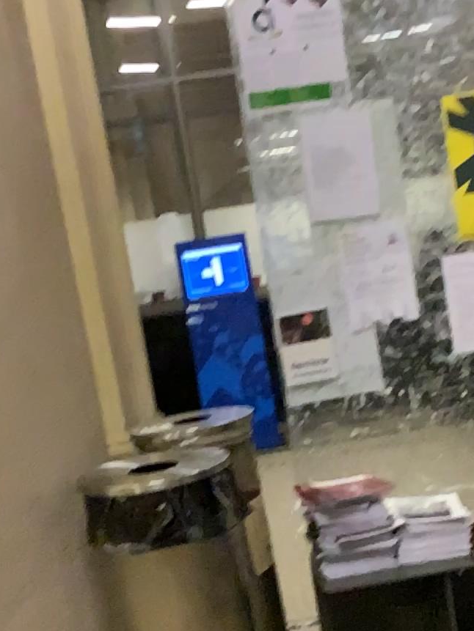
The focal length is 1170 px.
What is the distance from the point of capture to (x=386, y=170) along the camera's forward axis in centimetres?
348

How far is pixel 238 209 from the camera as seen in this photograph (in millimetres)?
3459

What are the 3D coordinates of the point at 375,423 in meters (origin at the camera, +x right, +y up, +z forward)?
(0.42, -0.33, 3.56)

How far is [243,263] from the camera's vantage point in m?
3.41

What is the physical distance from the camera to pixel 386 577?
335 centimetres

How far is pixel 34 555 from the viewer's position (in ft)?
9.12

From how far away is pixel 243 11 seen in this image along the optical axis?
11.2ft

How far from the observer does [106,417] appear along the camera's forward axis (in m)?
3.21

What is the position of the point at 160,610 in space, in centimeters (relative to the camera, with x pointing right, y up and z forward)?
(-18, -67, 263)

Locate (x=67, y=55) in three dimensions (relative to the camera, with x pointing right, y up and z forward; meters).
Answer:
(-0.43, 0.66, 3.11)

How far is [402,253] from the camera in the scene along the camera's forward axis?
351 cm

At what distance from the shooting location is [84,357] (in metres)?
3.14
